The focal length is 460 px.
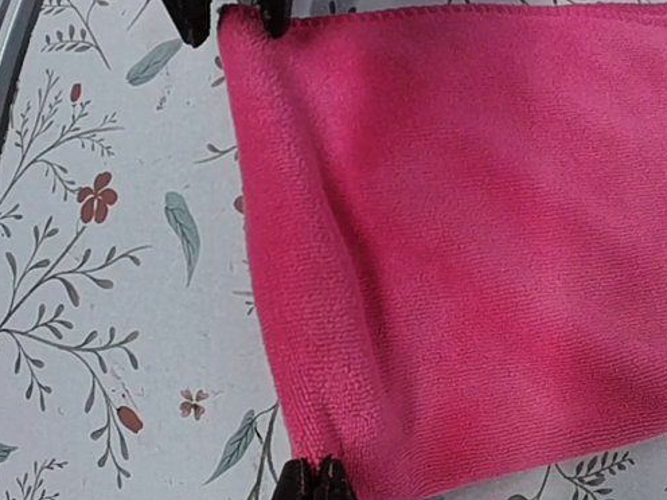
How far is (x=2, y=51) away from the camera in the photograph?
0.166 meters

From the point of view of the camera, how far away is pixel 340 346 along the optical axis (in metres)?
0.099

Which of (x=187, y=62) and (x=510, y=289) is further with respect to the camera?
(x=187, y=62)

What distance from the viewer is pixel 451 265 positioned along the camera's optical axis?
0.124 m

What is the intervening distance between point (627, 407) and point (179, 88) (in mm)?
184

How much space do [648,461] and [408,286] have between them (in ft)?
0.365

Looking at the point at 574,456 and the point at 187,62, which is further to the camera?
the point at 187,62

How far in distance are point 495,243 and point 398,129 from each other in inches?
1.70

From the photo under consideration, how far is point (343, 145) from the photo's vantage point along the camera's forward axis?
0.130 m

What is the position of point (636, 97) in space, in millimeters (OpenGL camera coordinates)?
(105, 51, -128)

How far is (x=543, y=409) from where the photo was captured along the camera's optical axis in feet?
0.380

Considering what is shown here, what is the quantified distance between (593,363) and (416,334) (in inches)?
2.14

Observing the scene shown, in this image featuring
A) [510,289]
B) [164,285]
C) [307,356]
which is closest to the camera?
[307,356]

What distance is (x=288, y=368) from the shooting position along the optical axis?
0.098m

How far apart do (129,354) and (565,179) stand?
0.497 feet

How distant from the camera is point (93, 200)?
0.151 m

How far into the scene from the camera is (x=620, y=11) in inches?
5.30

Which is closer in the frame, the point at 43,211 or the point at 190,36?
the point at 190,36

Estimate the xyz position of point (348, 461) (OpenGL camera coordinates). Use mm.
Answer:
(4, -47, -95)

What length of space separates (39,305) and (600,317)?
7.53 inches

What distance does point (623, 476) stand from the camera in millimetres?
124

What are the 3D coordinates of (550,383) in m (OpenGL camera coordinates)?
(0.062, -0.038, -0.117)

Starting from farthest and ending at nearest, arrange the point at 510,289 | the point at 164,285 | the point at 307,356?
the point at 164,285 > the point at 510,289 > the point at 307,356
